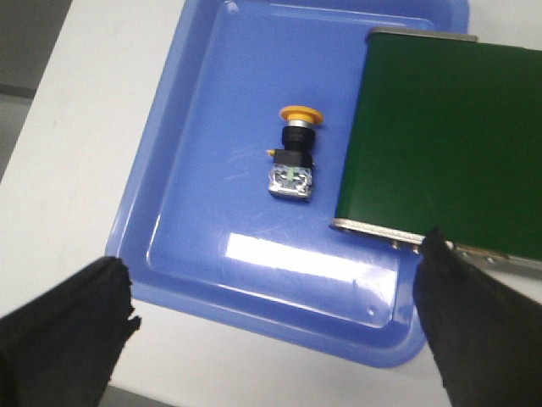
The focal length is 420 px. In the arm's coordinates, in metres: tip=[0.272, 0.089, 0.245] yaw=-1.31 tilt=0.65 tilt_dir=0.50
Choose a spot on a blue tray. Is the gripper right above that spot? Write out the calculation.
Blue tray: at (215, 249)
Going straight down, the gripper lands at: (311, 304)
Offset right in the picture ≈ -0.083 m
Offset up in the picture ≈ 0.043 m
Picture right, in the arm's axes = (cos(yaw), sin(yaw)) = (cos(-1.31), sin(-1.31)) = (0.258, -0.966)
Picture up, in the arm's axes = (-sin(yaw), cos(yaw)) = (0.966, 0.258)
Move = offset right × picture right + offset up × picture up = -0.083 × (0.258, -0.966) + 0.043 × (0.966, 0.258) = (0.020, 0.091) m
Goal = tip + move = (0.272, 0.089) + (0.020, 0.091) = (0.292, 0.180) m
Length of the move = √(0.020² + 0.091²) = 0.093 m
Lined up (within 0.02 m)? 0.093 ≥ 0.02, so no
